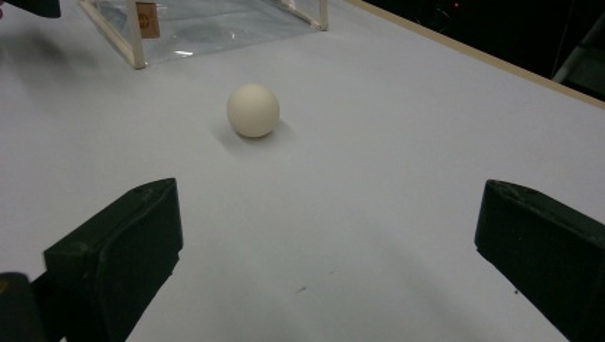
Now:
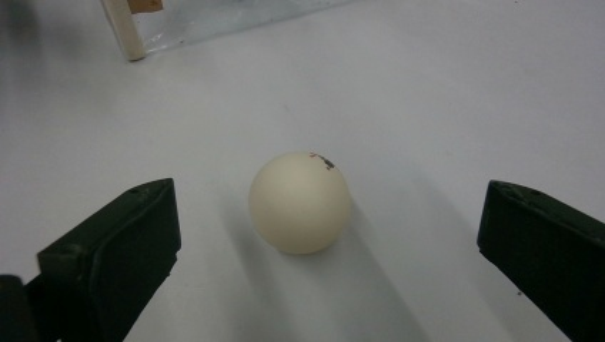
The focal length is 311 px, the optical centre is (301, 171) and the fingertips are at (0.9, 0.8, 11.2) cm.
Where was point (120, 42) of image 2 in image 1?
[131, 55]
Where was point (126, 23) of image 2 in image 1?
[138, 43]
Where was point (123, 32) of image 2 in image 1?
[135, 48]
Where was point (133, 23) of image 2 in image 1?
[141, 44]
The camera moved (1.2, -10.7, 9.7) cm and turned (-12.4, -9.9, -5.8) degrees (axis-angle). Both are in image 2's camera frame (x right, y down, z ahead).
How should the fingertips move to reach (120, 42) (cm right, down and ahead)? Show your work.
Match in image 1: (131, 55)
Lens distortion: small
Without the rotation = (131, 55) rotated by (12.4, 9.9, 5.8) degrees = (197, -32)
Parallax in x = 197 - 120 = 77 px
Pixels from centre = 197 - 301 = -104 px
Depth = (focal length · move right - pixels from centre · move ahead) / parallax = (311 · 1.2 - (-104) · 9.7) / 77 = (373.2 - (-1008.8)) / 77 = 1382 / 77 = 17.9 cm
Right of the camera ≈ -10.5 cm
Down from the camera ≈ -7.6 cm
From the fingertips = (right, down, depth) - fingertips = (-10.5, -7.6, 17.9) - (0.9, 0.8, 11.2) = (-11.4, -8.4, 6.7) cm
Between the fingers? no
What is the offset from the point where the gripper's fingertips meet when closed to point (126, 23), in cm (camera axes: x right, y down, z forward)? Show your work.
Match in image 1: (138, 43)
Lens distortion: small
Without the rotation = (138, 43) rotated by (12.4, 9.9, 5.8) degrees = (204, -46)
Parallax in x = 204 - 126 = 78 px
Pixels from centre = 204 - 301 = -97 px
Depth = (focal length · move right - pixels from centre · move ahead) / parallax = (311 · 1.2 - (-97) · 9.7) / 78 = (373.2 - (-940.9)) / 78 = 1314.1 / 78 = 16.8 cm
Right of the camera ≈ -9.6 cm
Down from the camera ≈ -8.1 cm
From the fingertips = (right, down, depth) - fingertips = (-9.6, -8.1, 16.8) - (0.9, 0.8, 11.2) = (-10.5, -8.9, 5.6) cm
Between the fingers? no
